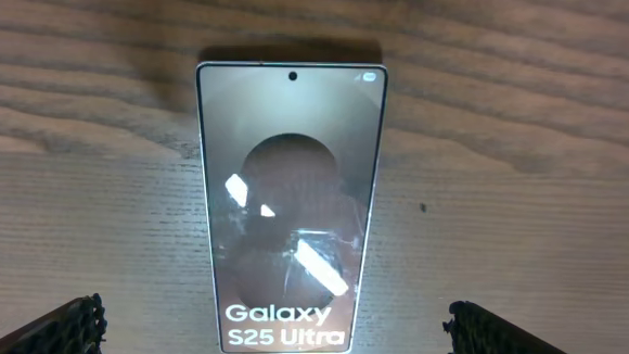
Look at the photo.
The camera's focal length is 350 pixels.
[request] fingers -> the phone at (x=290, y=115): lateral, vertical, depth?
[a] right 0 inches / up 1 inch / forward 3 inches [b] right 0 inches / down 1 inch / forward 3 inches
[reply] [a] right 0 inches / up 1 inch / forward 3 inches
